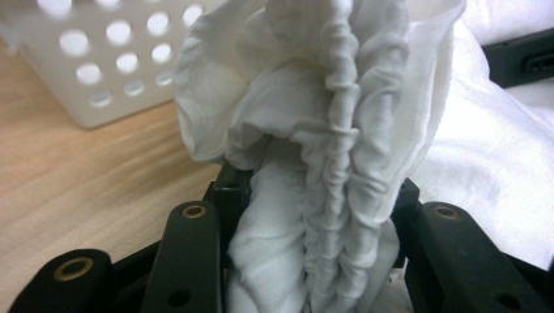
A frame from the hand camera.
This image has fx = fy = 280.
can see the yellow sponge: no
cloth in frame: yes
